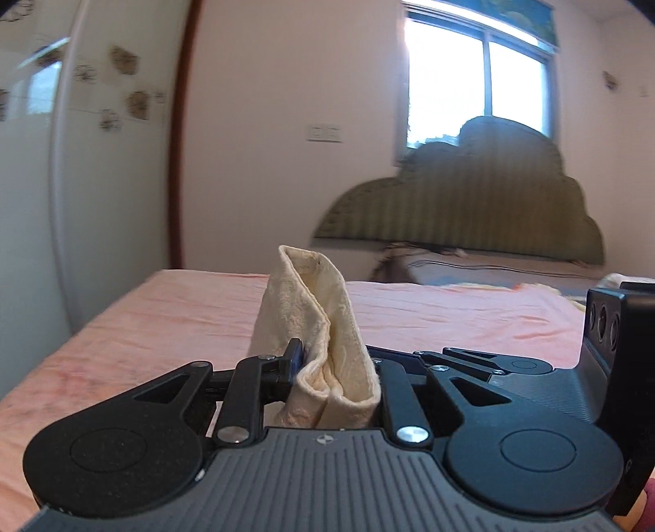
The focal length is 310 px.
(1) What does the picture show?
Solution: A black and grey gripper holds a piece of fabric in front of a bed with a scalloped headboard, in a bedroom with a window and glossy panels on the left.
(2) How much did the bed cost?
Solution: I can't tell the bed's price from this photo.
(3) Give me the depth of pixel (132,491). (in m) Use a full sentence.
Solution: Pixel (132,491) sits 0.04 m from the camera.
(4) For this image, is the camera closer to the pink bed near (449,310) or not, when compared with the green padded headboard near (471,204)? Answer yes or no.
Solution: Yes.
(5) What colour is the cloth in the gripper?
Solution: The cloth in the gripper is cream.
